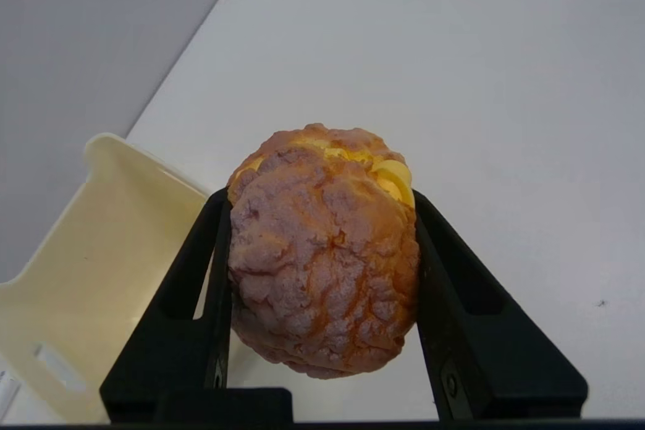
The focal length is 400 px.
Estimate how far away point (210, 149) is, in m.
0.345
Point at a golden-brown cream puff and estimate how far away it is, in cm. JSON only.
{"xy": [324, 248], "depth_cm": 9.6}
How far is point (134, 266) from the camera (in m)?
0.274
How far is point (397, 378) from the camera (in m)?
0.248
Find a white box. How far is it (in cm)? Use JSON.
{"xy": [92, 275], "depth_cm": 24.9}
